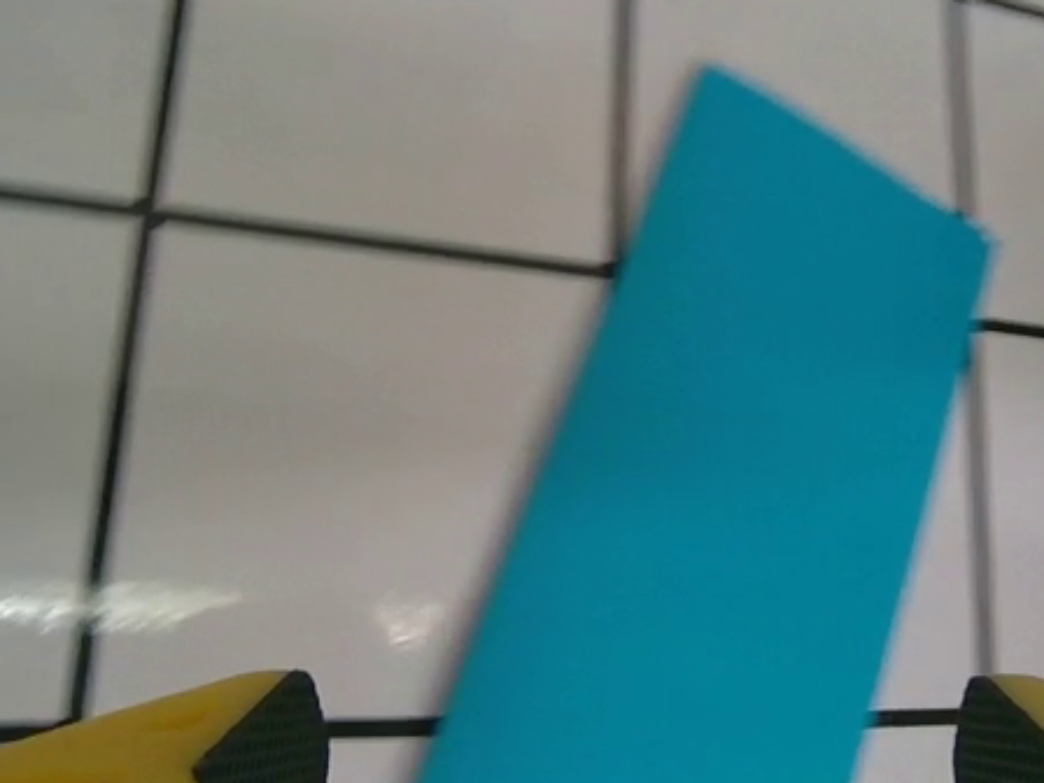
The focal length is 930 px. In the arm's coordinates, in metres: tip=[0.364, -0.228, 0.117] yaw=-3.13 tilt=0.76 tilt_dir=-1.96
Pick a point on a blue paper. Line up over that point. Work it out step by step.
Blue paper: at (639, 765)
Where the gripper would land: (460, 655)
Error right in the picture ≈ 0.039 m
Error up in the picture ≈ -0.023 m
Picture right, in the arm's axes = (cos(yaw), sin(yaw)) = (cos(-3.13), sin(-3.13)) = (-1.000, -0.012)
Picture up, in the arm's axes = (-sin(yaw), cos(yaw)) = (0.012, -1.000)
Move = error right × picture right + error up × picture up = 0.039 × (-1.000, -0.012) + (-0.023) × (0.012, -1.000) = (-0.039, 0.023) m
Goal = tip + move = (0.364, -0.228) + (-0.039, 0.023) = (0.325, -0.205) m
Distance to move = √((-0.039)² + 0.023²) = 0.045 m
Lined up before the move (within 0.02 m)? 0.045 ≥ 0.02, so no
